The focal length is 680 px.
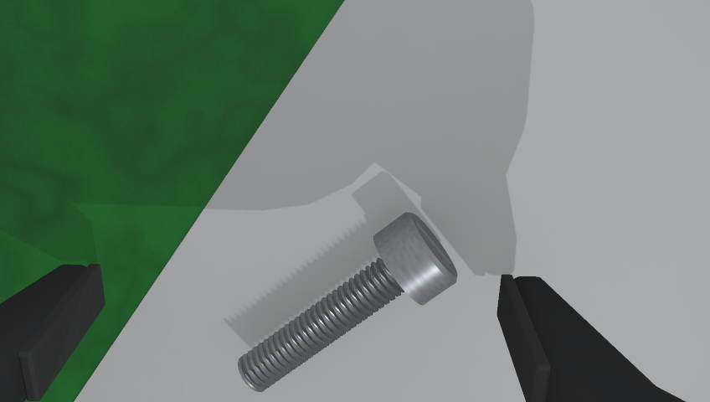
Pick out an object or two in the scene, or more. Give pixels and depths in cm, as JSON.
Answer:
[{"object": "bolt", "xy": [356, 300], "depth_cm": 12.1}]

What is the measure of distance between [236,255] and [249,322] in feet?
0.05

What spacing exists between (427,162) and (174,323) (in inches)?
2.32

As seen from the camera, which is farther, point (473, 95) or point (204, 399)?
point (204, 399)

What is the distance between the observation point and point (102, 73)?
11.9 centimetres

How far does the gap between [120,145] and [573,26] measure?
0.08 m

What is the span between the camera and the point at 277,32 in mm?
117

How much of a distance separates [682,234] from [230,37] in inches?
3.54

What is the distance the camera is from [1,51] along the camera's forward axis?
0.12 m

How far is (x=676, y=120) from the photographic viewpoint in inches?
4.73

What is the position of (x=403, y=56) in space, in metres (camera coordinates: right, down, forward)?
(0.008, -0.025, 0.117)

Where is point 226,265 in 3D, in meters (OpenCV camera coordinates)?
(-0.025, 0.012, 0.130)

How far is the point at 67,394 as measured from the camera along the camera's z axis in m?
0.14

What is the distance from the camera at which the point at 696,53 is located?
0.12 m

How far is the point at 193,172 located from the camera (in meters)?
0.12

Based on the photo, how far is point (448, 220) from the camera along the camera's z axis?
4.99 inches
